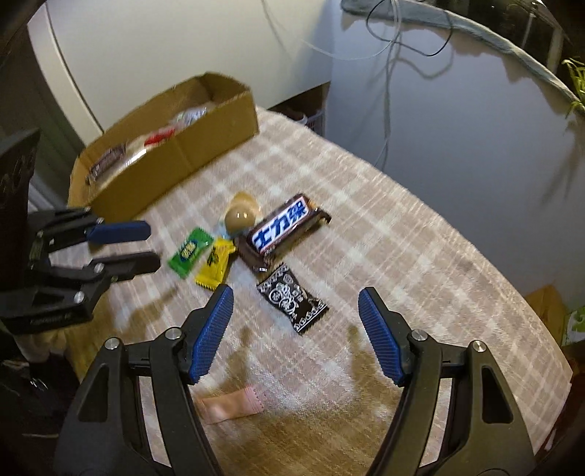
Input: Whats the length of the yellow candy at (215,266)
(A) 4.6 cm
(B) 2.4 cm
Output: (A)
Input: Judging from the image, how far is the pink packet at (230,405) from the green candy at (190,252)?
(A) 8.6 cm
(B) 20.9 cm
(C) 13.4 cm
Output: (C)
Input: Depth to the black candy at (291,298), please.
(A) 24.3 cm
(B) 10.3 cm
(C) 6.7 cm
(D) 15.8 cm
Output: (D)
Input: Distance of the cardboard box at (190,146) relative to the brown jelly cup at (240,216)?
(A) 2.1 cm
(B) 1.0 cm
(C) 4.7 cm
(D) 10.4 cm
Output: (D)
